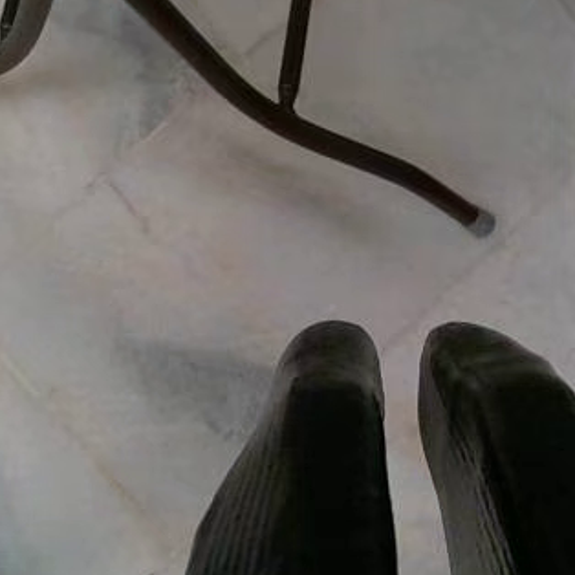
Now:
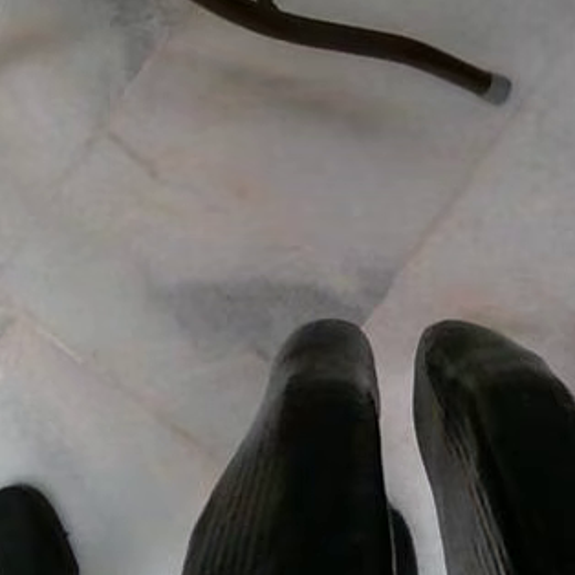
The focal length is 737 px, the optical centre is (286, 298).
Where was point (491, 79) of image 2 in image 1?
[478, 214]
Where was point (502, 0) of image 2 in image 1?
[502, 142]
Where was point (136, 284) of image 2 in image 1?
[106, 333]
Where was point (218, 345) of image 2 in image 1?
[173, 408]
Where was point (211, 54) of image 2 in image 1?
[224, 129]
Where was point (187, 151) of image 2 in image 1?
[182, 216]
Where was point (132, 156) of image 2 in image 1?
[129, 209]
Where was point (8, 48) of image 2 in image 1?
[32, 79]
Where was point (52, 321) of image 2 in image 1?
[16, 351]
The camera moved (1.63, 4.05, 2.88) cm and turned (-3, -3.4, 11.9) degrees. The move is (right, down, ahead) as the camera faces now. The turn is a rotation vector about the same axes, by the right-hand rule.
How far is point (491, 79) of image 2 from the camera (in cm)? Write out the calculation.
Match in image 1: (478, 214)
Lens distortion: small
With the camera's turn undone = (478, 214) rotated by (3, 3.4, -11.9) degrees = (501, 130)
Disparity in y = 130 − 79 = 51 px
Pixels from centre = 130 − 298 = -168 px
Depth = (focal length × move down − pixels from centre × move ahead) / disparity = (737 × 4.05 − (-168) × 2.88) / 51 = (2984.85 − (-483.84)) / 51 = 3468.69 / 51 = 68.0 cm
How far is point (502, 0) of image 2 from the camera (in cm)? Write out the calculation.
Match in image 1: (502, 142)
Lens distortion: small
With the camera's turn undone = (502, 142) rotated by (3, 3.4, -11.9) degrees = (511, 51)
Disparity in y = 51 − 0 = 51 px
Pixels from centre = 51 − 298 = -247 px
Depth = (focal length × move down − pixels from centre × move ahead) / disparity = (737 × 4.05 − (-247) × 2.88) / 51 = (2984.85 − (-711.36)) / 51 = 3696.21 / 51 = 72.5 cm
